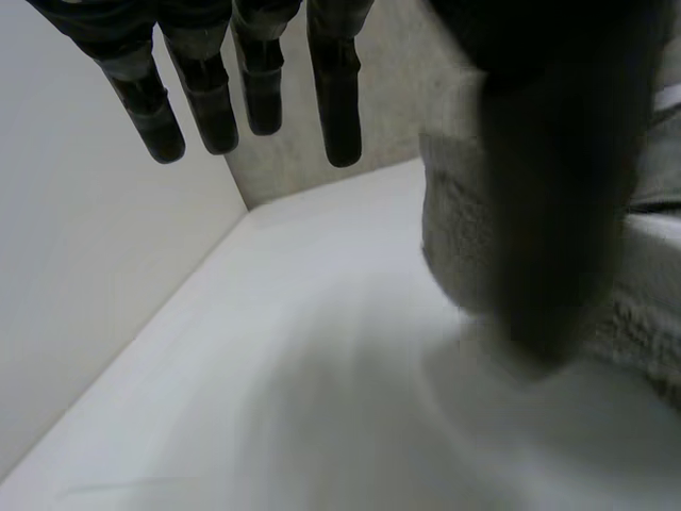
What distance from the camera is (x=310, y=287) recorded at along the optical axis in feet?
1.22

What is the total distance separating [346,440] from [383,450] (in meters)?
0.02

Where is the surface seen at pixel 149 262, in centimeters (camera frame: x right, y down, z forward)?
(-21.0, 0.4, 45.5)

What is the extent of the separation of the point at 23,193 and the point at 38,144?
0.05 metres

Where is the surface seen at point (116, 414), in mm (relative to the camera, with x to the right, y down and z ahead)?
(-157, 109, 289)

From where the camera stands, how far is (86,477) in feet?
0.79

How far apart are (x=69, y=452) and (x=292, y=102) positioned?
537 mm

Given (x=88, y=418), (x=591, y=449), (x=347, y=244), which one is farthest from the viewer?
(x=347, y=244)

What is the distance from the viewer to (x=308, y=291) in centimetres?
36.6

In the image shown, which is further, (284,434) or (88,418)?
(88,418)

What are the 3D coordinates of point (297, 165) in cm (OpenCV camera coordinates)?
(-7.3, -15.4, 69.0)

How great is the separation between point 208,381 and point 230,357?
0.03 meters

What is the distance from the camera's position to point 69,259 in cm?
35.8

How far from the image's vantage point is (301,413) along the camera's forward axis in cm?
23.0

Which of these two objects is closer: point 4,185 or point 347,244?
point 4,185

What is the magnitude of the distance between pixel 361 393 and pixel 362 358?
3.1 centimetres

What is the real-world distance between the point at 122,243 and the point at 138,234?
0.091 feet

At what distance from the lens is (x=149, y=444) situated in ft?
0.81

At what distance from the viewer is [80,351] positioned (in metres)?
0.34

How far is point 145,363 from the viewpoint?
344 millimetres

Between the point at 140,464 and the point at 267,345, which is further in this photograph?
the point at 267,345

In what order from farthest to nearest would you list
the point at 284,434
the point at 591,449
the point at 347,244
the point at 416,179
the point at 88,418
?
the point at 416,179 > the point at 347,244 > the point at 88,418 > the point at 284,434 > the point at 591,449

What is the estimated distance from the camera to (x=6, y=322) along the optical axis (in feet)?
0.97
